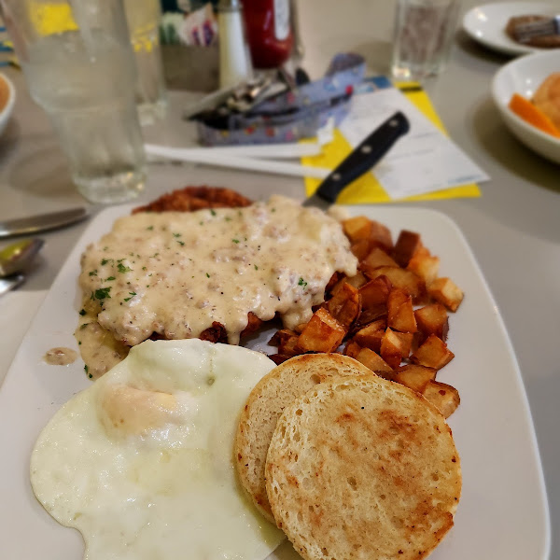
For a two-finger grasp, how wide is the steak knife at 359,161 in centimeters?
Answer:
1.9 centimeters
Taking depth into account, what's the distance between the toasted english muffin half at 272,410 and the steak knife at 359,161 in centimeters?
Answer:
24.3 centimeters
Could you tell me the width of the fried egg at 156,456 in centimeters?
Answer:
13.0 centimeters
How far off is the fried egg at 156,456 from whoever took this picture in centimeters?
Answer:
41.2 centimeters
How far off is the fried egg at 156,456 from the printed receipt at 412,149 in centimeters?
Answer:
36.2 centimeters
